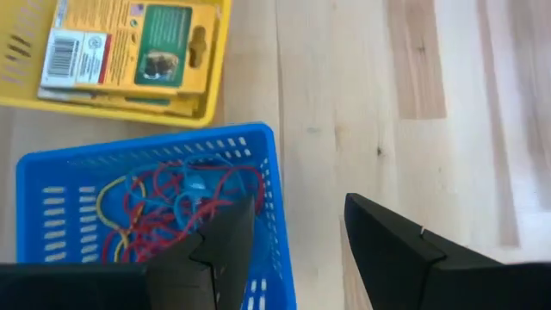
What is the depth gap between the gripper fingertips and the blue basket @ (64, 176), along the approach direction only? Use centimetres. Leave out the unit.
7.1
How far are the pincers' tips from the yellow basket @ (27, 15)? Use centimetres. Leave out the unit.
23.5
Which way, and how far, should the hand shift sideways to be centered on the blue basket @ (64, 176)? Use centimetres. Leave out the unit. Count right as positive.
-15.2
